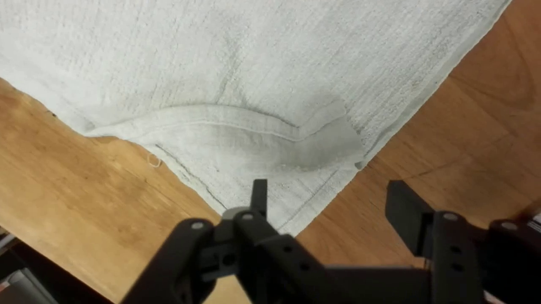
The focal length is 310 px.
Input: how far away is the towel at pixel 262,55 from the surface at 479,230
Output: 17.8 cm
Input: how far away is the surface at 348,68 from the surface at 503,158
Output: 14.3 cm
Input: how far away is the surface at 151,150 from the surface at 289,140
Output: 11.7 cm
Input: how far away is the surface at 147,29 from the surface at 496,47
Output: 25.6 cm
